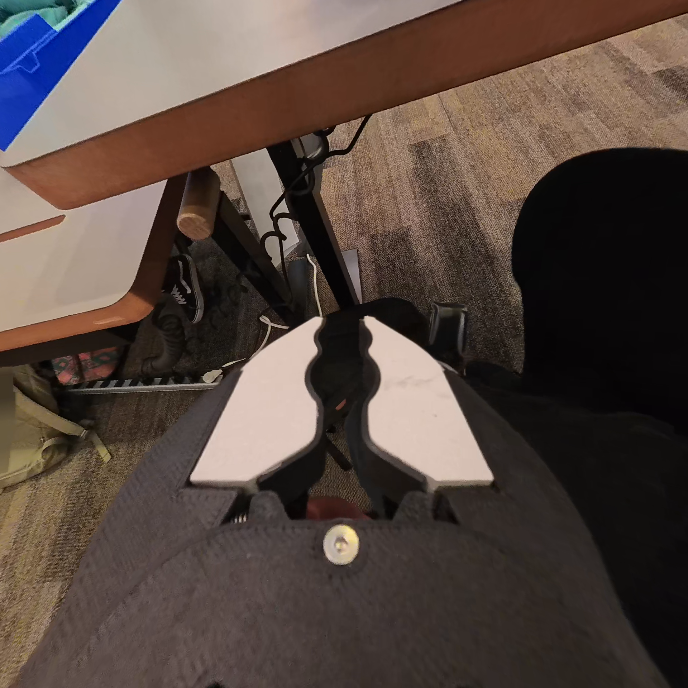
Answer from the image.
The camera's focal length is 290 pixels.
Question: Which one's further back, the black metal leg located at [320, 238] or the patterned carpet floor located at [484, 186]?
a) the patterned carpet floor b) the black metal leg
Answer: a) the patterned carpet floor

Question: Please identify which of point [297, 116] and the blue plastic bin located at [33, 67] is nearest the camera.
a) the blue plastic bin located at [33, 67] b) point [297, 116]
Answer: b) point [297, 116]

Question: How far off is point [84, 279] from whoever took this picture?
a) 31.2 centimetres b) 62.8 centimetres c) 15.5 centimetres d) 126.5 centimetres
Answer: a) 31.2 centimetres

Question: Compare point [603, 97] with point [315, 84]: which one is closer to the camera?
a) point [603, 97] b) point [315, 84]
Answer: b) point [315, 84]

Question: Point [78, 440] is how far from the camera?
a) 46.6 centimetres b) 106.9 centimetres c) 70.6 centimetres d) 161.8 centimetres
Answer: b) 106.9 centimetres

Question: Quick one: depth of point [633, 589]?
a) 10.9 centimetres b) 7.5 centimetres c) 23.4 centimetres d) 16.0 centimetres
Answer: d) 16.0 centimetres

Question: how far away is the blue plastic bin located at [33, 67] from the black metal leg located at [320, 238]
a) 33.0 centimetres b) 47.1 centimetres c) 67.3 centimetres d) 96.1 centimetres
Answer: b) 47.1 centimetres

Question: From this vantage point, how far off is point [285, 12]?
a) 17.2 centimetres b) 25.8 centimetres
Answer: a) 17.2 centimetres

